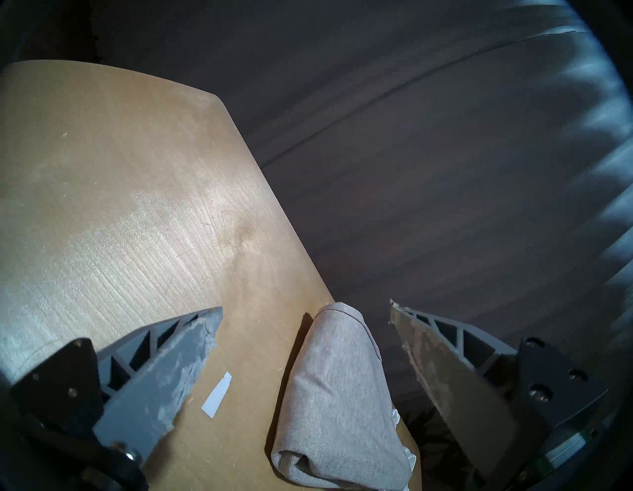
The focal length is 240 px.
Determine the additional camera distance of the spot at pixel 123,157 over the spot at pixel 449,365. About 13.9 cm.
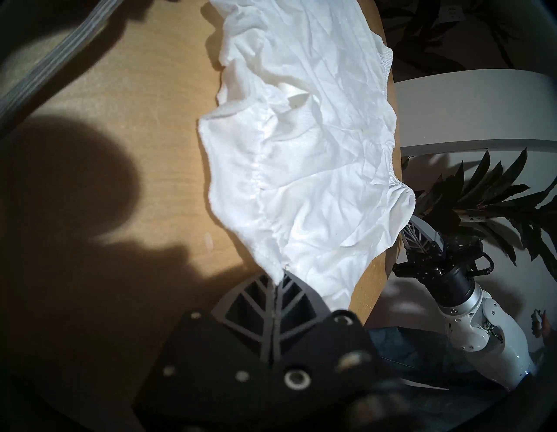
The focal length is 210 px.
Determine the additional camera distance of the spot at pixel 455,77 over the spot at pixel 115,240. About 42.1 cm.
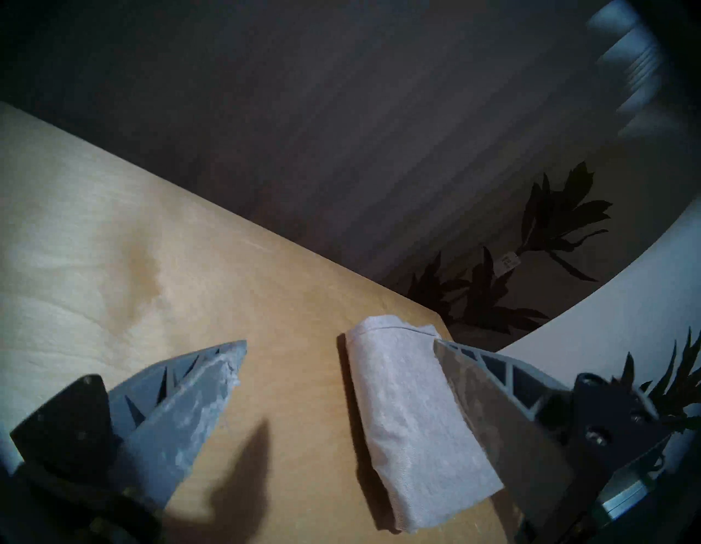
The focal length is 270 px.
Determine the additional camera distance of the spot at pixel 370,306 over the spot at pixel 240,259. About 17.9 cm.
